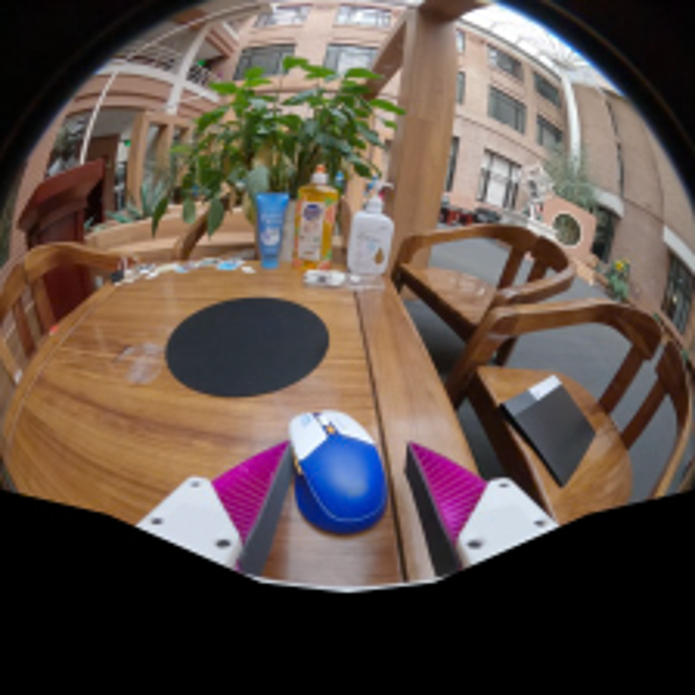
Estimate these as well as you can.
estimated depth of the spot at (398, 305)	45.4 centimeters
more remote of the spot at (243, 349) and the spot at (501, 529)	The spot at (243, 349)
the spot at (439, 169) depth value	128.5 centimeters
